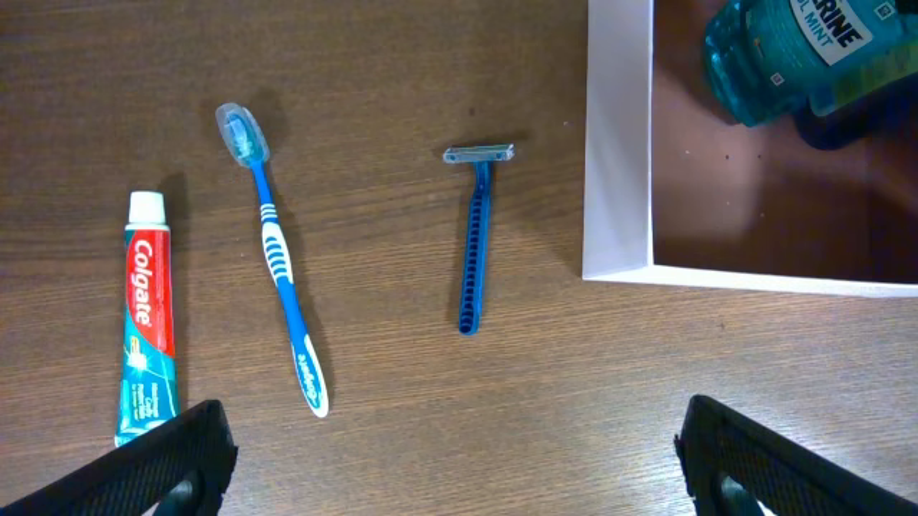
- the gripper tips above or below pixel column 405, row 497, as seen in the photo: above
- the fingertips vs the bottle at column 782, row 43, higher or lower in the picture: lower
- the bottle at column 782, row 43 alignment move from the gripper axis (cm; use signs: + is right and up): [17, 7]
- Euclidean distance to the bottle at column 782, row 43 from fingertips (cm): 27
